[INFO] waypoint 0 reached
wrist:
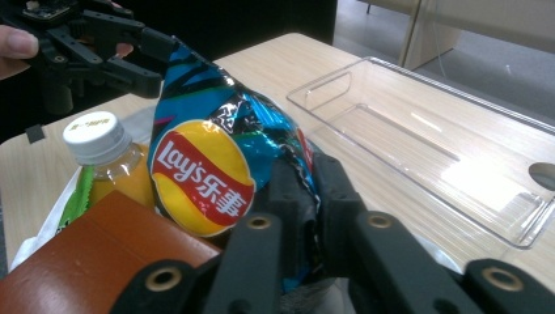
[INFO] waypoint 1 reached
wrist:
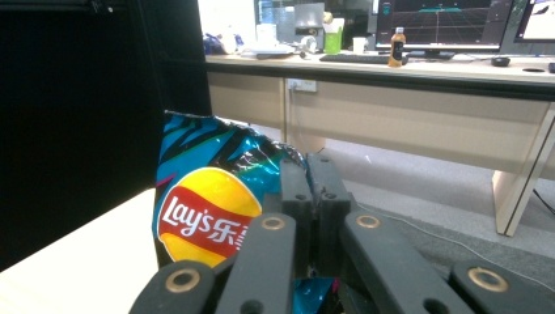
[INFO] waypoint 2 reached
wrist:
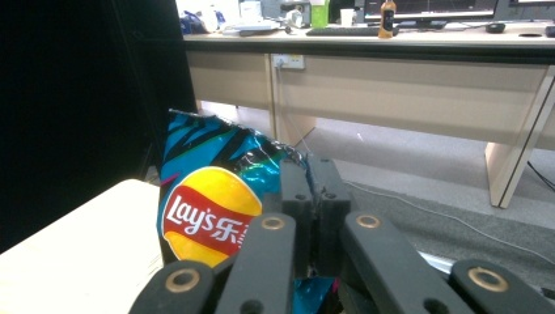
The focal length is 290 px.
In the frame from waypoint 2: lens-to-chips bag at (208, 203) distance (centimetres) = 12.6
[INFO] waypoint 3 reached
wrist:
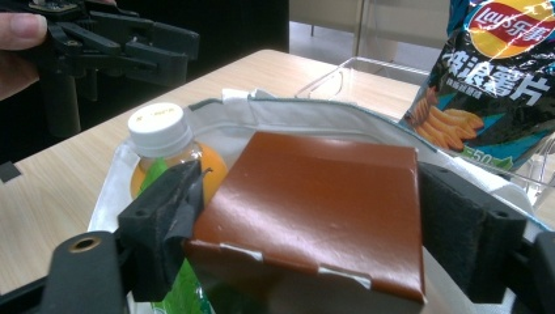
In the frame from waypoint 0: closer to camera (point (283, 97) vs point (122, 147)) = point (122, 147)
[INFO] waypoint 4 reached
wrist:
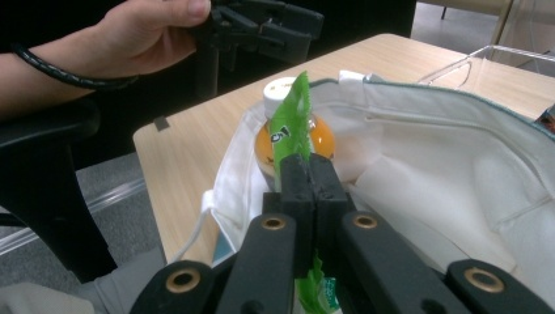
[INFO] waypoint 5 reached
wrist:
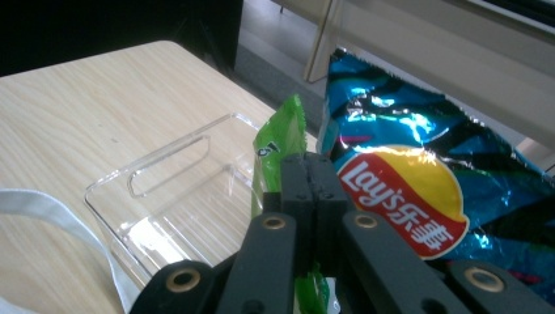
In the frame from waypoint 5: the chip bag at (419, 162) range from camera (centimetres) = 12.8
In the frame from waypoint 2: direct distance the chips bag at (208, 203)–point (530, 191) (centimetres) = 185.0
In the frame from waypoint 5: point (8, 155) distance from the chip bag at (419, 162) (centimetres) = 38.2
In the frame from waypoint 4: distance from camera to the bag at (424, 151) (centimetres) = 27.3
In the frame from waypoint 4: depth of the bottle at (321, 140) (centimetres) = 19.6
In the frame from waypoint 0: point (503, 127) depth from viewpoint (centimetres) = 39.2
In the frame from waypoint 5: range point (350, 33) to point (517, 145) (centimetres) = 119.0
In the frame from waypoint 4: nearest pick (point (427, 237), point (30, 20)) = point (427, 237)
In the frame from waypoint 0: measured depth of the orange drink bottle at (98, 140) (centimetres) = 15.5
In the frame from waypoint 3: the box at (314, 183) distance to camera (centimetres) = 7.9
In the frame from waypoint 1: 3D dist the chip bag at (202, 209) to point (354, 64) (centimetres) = 139.7
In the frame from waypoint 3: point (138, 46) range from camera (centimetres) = 19.5
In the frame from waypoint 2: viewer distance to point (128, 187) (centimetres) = 54.8
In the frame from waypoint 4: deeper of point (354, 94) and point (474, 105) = point (354, 94)
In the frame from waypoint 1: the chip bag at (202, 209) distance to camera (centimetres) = 12.5
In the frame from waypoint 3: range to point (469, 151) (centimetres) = 28.3
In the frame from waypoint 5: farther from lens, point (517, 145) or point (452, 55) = point (517, 145)
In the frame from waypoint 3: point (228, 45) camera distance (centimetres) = 149.0
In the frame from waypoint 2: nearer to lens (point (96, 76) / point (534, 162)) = point (96, 76)
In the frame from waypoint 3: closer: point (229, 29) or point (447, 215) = point (447, 215)
